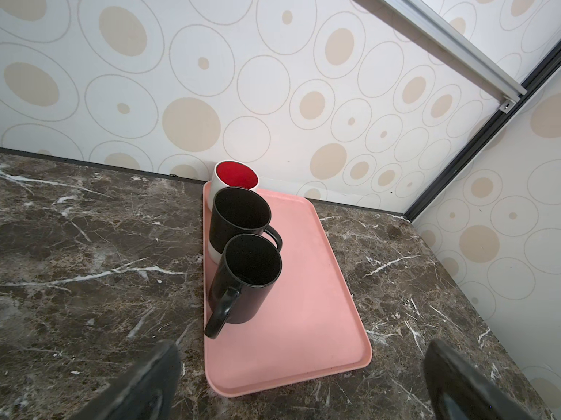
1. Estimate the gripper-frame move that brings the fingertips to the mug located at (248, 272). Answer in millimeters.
76 mm to the left, then 157 mm down, then 242 mm forward
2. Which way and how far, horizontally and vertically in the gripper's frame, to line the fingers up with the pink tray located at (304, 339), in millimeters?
10 mm to the right, then 246 mm down
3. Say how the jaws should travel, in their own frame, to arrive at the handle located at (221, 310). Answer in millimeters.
88 mm to the left, then 130 mm down, then 146 mm forward
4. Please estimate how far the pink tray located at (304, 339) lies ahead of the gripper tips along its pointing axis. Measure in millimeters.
200 mm
